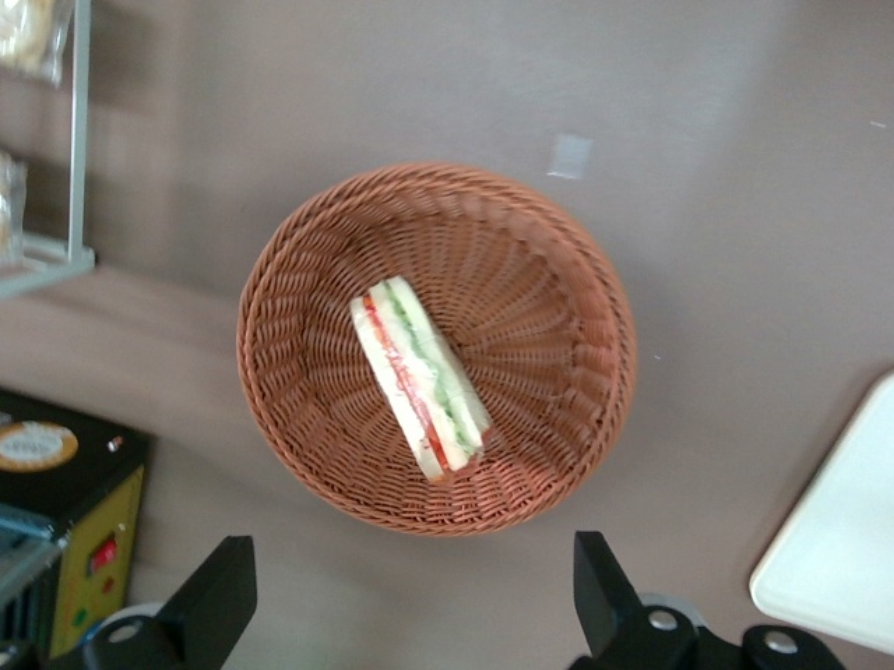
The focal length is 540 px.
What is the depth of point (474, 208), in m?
0.389
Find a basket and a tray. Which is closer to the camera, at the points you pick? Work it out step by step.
Basket: at (285, 265), depth ~ 39.1 cm
Tray: at (838, 546), depth ~ 49.1 cm
Depths: 39.1 < 49.1
Answer: basket
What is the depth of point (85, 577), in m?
0.448
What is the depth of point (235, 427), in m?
0.493
